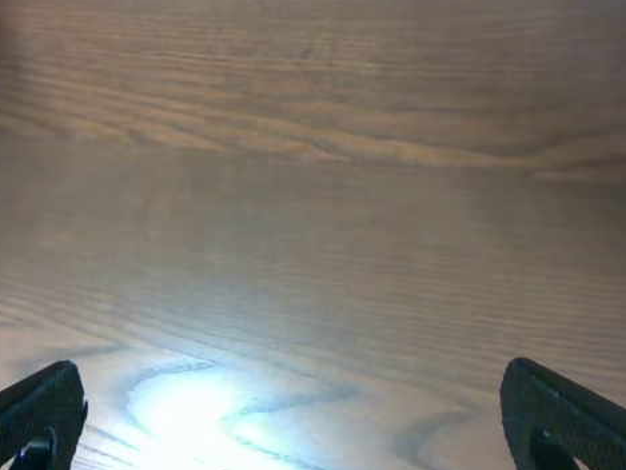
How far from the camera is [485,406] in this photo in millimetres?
315

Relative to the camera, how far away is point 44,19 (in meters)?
0.425

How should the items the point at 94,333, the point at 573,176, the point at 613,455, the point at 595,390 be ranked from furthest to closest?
the point at 94,333 → the point at 573,176 → the point at 595,390 → the point at 613,455

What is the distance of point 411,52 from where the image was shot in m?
0.365

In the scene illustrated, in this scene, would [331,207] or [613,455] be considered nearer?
[613,455]

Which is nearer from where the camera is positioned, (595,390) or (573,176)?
(595,390)

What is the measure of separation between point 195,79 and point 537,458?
387 mm

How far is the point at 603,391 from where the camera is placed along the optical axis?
0.307 m

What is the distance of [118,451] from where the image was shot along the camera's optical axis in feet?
1.134

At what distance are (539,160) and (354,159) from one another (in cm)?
13.9

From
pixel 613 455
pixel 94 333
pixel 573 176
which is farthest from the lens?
pixel 94 333

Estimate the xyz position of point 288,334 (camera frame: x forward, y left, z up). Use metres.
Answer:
(0.342, 0.020, -0.078)

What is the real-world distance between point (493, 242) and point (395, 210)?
0.075 meters

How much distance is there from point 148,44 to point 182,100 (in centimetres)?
7.2

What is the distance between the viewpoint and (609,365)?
30.9 centimetres

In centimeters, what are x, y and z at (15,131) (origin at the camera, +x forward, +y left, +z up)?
(40.9, 29.6, 10.3)

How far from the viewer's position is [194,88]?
388 millimetres

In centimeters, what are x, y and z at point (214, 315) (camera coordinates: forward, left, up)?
(35.2, 8.2, -6.6)

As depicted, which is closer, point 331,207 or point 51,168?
point 331,207

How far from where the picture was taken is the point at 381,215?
0.347 meters

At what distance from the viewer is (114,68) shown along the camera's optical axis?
1.325 ft

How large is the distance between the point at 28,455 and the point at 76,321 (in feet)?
1.087

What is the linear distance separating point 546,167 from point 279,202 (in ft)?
0.676
